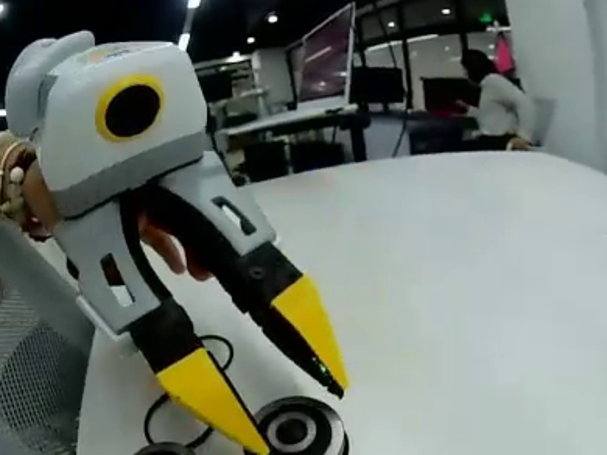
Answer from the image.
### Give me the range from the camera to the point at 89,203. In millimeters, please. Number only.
121

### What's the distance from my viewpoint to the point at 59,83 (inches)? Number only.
3.6

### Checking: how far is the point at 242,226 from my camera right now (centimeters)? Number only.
14.6

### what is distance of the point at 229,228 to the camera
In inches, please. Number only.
5.5

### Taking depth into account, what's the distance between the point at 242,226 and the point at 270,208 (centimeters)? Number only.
29.7

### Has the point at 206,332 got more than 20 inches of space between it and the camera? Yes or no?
No

